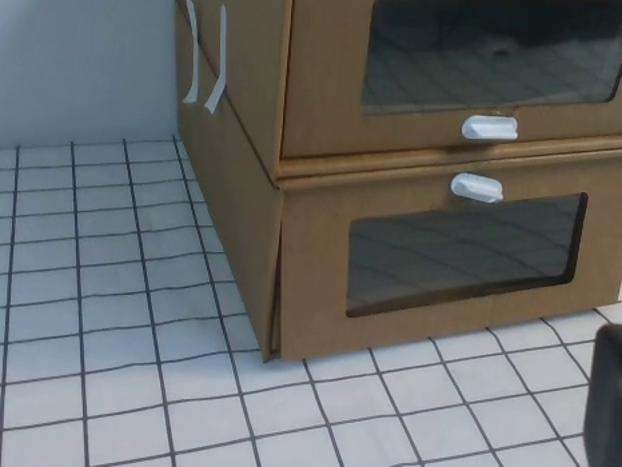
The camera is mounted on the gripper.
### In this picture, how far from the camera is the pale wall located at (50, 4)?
73.4 cm

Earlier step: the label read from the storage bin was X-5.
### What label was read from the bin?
The label read from the bin was X-5.

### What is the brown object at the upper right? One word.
Box

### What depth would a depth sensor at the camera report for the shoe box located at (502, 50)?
48.2 cm

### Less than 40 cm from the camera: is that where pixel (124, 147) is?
No

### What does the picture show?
Two stacked brown cardboard boxes with dark windows and white handles stand on a white surface with a dark grid, in front of a pale wall.

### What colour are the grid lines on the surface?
Black or dark grey

